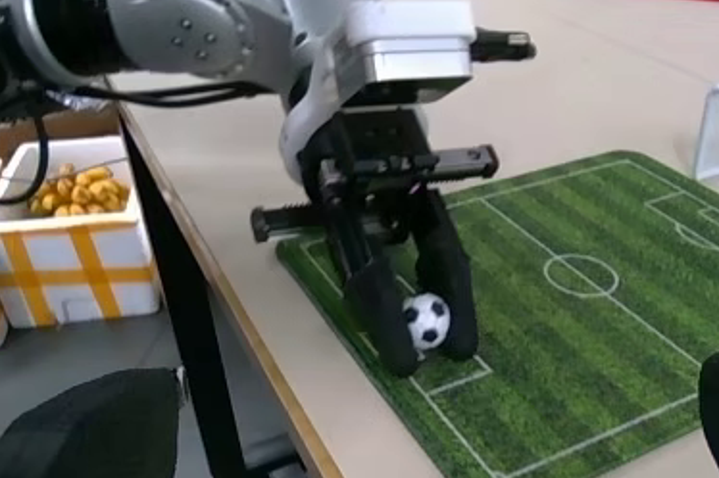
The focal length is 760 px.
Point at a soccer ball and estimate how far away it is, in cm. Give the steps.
Pixel: (429, 317)
Edges: (420, 294), (437, 347)
Span in pixels = sqrt((437 - 420)**2 + (347 - 294)**2) = 56 px
Actual span ~ 2.2 cm
Depth = focal length * actual span / span in pixels = 760 * 2.2 / 56 = 29.9 cm
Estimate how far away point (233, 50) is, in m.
0.330
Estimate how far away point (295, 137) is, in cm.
30.3
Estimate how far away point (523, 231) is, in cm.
38.3
